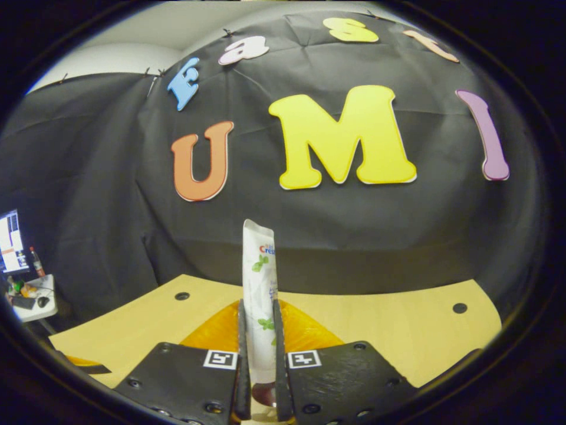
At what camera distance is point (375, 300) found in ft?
1.51

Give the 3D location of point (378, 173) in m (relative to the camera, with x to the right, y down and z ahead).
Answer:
(0.222, -0.102, 0.388)

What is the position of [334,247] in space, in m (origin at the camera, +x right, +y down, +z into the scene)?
(0.127, 0.094, 0.442)

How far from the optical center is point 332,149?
412mm

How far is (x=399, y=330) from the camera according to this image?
317 mm

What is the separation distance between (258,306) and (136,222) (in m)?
0.84

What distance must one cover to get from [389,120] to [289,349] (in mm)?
501

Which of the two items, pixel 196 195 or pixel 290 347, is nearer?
pixel 290 347

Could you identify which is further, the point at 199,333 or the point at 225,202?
the point at 225,202

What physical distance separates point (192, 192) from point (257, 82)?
0.45 metres

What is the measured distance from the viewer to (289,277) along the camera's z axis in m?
0.50

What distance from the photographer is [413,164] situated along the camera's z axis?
35.6cm

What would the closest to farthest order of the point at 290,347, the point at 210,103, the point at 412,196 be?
the point at 290,347, the point at 412,196, the point at 210,103

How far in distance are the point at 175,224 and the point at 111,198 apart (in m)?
0.37

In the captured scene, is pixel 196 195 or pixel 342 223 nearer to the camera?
pixel 342 223

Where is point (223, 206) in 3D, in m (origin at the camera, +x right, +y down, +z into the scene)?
(-0.172, -0.021, 0.529)

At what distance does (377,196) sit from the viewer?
0.39 m

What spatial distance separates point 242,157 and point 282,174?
0.431 ft

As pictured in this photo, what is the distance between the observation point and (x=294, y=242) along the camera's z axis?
467 mm

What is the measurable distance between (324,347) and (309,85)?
56.3cm

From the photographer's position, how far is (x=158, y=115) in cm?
58.7

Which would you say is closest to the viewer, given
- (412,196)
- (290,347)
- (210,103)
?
(290,347)

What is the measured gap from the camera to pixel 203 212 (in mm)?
558
